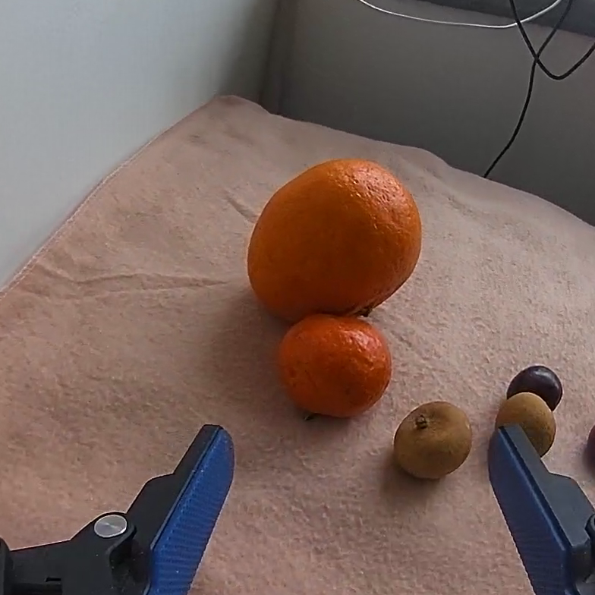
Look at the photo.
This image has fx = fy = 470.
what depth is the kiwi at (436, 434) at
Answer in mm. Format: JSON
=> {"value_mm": 150}
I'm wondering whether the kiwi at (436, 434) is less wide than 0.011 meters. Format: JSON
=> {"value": false}
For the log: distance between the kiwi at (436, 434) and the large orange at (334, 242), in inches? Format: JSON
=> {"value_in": 2.9}
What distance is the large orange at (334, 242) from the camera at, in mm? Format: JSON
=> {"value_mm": 163}
